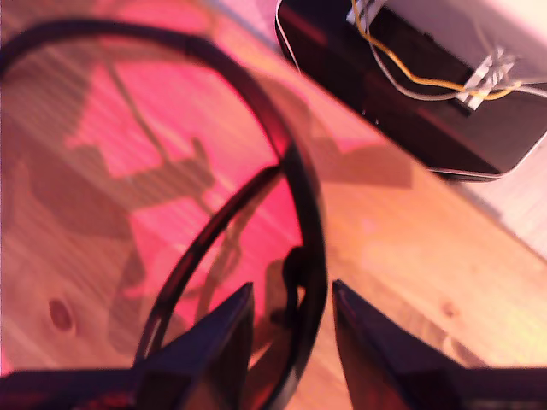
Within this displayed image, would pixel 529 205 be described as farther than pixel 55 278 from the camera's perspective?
Yes

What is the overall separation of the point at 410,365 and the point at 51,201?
6.29 inches

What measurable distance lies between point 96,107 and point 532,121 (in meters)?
0.74

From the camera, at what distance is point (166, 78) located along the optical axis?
149mm

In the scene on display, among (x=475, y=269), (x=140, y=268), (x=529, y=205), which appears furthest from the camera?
(x=529, y=205)

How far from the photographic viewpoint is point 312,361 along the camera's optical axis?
16.1cm

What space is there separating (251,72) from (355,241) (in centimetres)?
7.4

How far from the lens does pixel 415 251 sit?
144 mm

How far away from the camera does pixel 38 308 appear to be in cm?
18.3

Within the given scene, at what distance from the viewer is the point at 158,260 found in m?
0.17

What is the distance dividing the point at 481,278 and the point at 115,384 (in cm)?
12.9

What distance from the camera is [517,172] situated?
0.81 metres

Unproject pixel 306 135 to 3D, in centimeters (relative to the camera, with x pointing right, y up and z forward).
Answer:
(1.0, 2.8, 14.3)

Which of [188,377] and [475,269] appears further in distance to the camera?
[475,269]

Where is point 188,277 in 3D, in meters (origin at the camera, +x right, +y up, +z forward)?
(-0.038, -0.028, 0.163)

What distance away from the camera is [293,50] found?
768 mm

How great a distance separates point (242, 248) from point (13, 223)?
0.355ft

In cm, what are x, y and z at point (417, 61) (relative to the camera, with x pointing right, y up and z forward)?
(24.1, 25.9, 67.7)

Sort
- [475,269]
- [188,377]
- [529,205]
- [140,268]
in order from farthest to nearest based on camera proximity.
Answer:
[529,205], [140,268], [475,269], [188,377]

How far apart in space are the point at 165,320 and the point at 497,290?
13.3cm

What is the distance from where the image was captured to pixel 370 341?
3.54 inches

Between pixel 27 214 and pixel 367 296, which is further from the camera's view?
pixel 27 214

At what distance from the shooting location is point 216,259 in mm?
160
